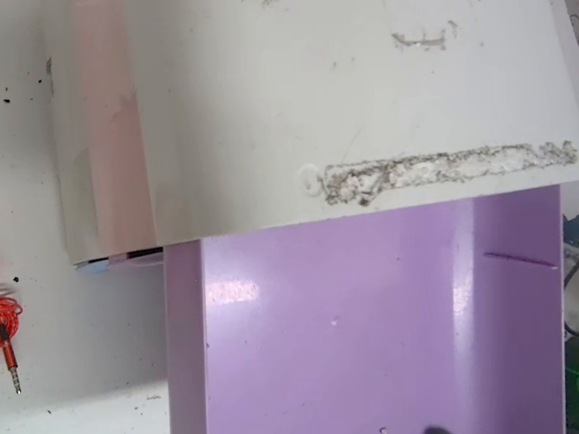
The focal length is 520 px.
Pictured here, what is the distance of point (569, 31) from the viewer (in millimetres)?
741

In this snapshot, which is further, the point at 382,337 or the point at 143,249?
the point at 382,337

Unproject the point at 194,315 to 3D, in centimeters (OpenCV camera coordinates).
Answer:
(-3.3, 3.1, 17.7)

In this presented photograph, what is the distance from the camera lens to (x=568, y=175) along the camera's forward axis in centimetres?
24.8

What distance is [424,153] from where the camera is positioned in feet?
0.655

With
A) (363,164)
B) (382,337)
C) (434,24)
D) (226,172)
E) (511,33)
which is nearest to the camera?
(226,172)

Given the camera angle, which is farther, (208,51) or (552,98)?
(552,98)

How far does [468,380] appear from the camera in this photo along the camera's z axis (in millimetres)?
324

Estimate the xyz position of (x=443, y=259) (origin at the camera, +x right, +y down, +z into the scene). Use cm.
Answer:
(7.7, 1.9, 30.9)

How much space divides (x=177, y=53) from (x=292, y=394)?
6.38 inches

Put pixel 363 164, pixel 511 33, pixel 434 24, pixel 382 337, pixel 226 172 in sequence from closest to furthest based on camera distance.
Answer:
pixel 226 172
pixel 363 164
pixel 434 24
pixel 511 33
pixel 382 337

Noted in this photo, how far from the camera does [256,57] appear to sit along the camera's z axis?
163 mm

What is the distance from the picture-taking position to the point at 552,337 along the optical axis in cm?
30.0

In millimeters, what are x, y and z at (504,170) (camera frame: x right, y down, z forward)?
(78, -18, 224)

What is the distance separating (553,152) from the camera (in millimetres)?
245

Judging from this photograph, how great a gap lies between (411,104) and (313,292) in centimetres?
10.1

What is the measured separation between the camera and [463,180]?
0.687 ft

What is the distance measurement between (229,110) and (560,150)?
15.4 centimetres

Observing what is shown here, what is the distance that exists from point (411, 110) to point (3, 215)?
25.7cm

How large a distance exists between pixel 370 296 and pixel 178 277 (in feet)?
0.404

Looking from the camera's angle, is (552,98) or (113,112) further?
(552,98)

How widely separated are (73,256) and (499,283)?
0.236 metres

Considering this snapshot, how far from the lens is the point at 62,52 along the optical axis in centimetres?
28.7
